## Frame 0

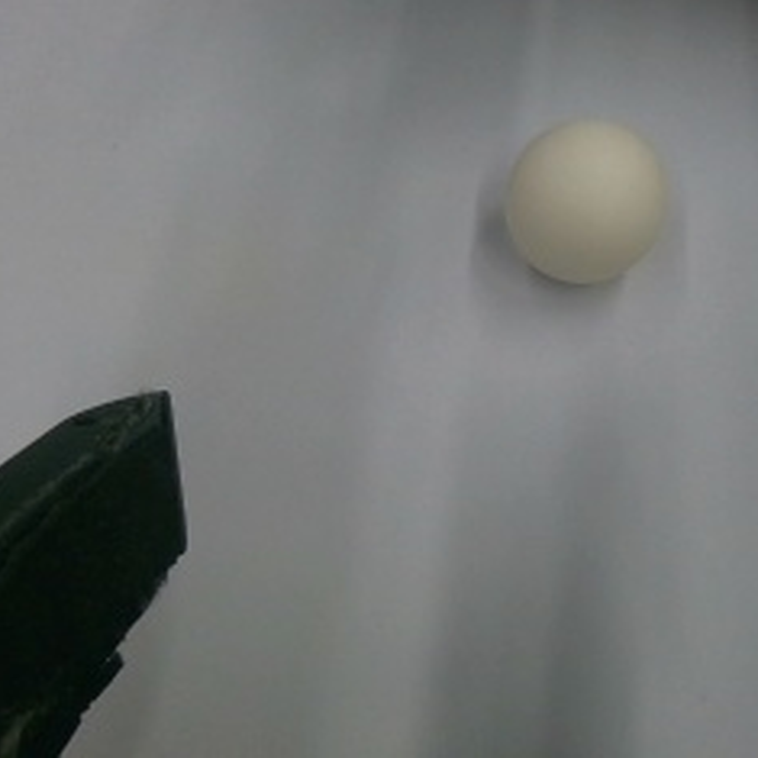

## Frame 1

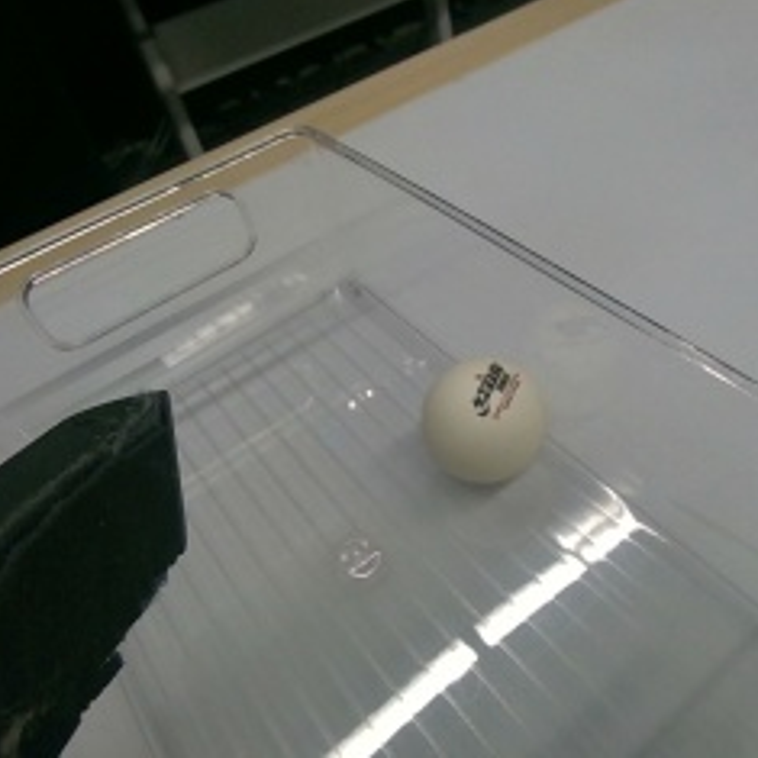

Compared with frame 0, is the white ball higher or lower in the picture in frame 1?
lower

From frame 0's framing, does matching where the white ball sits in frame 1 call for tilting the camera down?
no

